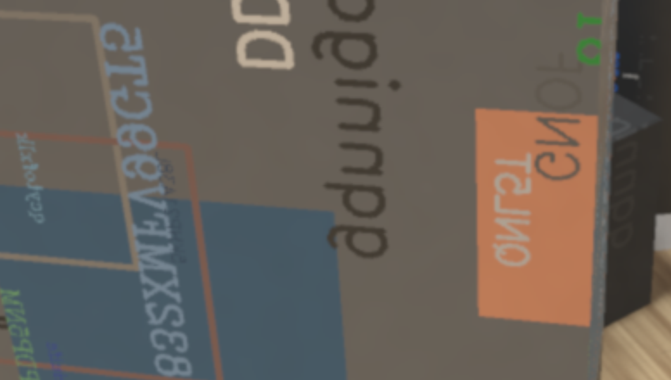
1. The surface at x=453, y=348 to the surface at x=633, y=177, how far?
157 mm
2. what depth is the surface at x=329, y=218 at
298 mm
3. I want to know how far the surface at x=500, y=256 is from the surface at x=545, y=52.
48 mm
